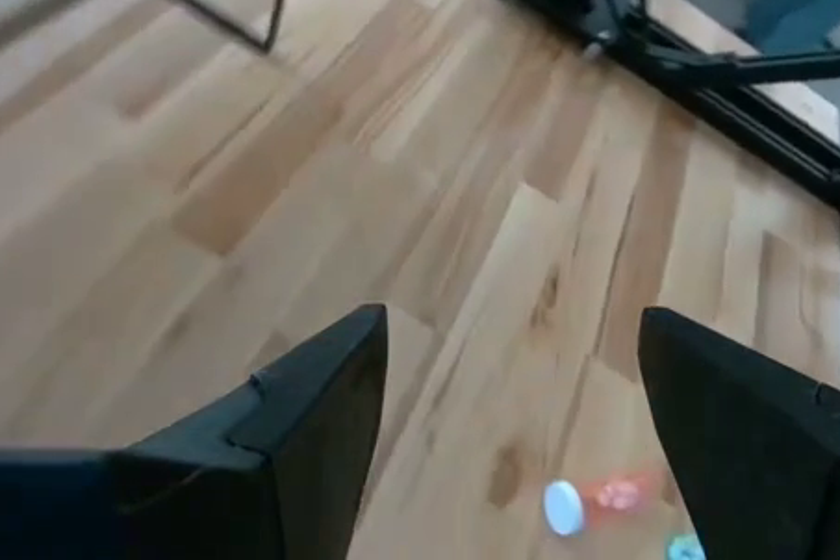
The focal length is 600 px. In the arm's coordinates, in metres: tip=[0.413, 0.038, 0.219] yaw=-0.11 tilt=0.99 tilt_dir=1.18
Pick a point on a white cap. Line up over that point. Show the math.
White cap: at (560, 501)
Going straight down, the gripper lands at: (306, 517)
Gap right in the image ≈ 0.133 m
Gap up in the image ≈ 0.014 m
Image right, in the arm's axes = (cos(yaw), sin(yaw)) = (cos(-0.11), sin(-0.11)) = (0.994, -0.110)
Image up, in the arm's axes = (-sin(yaw), cos(yaw)) = (0.110, 0.994)
Move = gap right × image right + gap up × image up = 0.133 × (0.994, -0.110) + 0.014 × (0.110, 0.994) = (0.134, -0.001) m
Target = tip + move = (0.413, 0.038) + (0.134, -0.001) = (0.547, 0.037) m
Distance to move = √(0.134² + (-0.001)²) = 0.134 m
Lined up before the move (within 0.02 m)? 0.134 ≥ 0.02, so no
